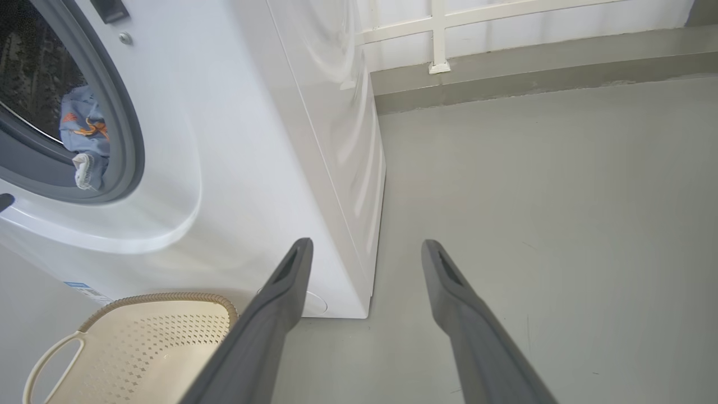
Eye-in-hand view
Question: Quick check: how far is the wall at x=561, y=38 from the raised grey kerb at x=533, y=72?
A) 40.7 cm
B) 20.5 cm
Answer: B

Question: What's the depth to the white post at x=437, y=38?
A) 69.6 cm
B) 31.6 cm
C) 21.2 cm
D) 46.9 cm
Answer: A

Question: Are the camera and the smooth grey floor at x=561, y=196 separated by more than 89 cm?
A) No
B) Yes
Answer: A

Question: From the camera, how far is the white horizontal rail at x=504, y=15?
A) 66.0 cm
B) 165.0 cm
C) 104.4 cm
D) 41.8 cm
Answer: A

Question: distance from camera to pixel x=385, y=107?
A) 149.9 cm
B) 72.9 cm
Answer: B

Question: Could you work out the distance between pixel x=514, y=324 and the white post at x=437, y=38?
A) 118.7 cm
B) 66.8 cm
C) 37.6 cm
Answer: B

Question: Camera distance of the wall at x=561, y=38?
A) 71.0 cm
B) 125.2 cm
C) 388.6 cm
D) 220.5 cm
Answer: A

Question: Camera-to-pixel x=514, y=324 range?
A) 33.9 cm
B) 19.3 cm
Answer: A

